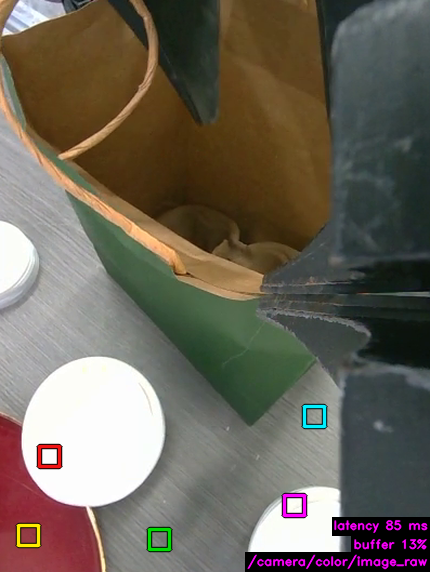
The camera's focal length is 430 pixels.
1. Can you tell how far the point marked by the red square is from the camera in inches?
10
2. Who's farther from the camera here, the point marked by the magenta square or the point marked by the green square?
point marked by the green square
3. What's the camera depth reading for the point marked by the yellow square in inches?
13
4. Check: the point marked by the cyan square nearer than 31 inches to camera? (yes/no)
Yes.
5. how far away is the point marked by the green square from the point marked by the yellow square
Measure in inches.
4
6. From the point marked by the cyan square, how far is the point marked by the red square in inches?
9
